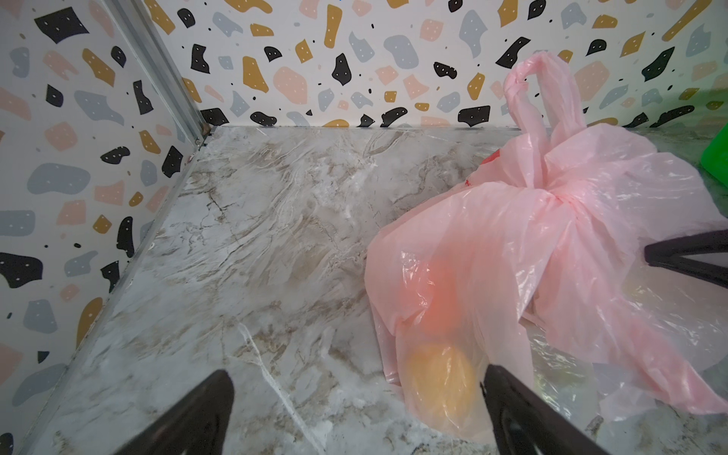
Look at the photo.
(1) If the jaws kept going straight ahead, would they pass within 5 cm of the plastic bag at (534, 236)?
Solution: nope
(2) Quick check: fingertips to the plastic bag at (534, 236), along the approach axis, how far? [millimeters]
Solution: 72 mm
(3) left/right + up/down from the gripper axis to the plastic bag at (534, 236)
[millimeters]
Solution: 104 mm right; 20 mm up
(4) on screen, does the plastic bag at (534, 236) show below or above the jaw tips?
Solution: above
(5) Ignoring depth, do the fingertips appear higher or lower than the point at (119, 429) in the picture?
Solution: higher
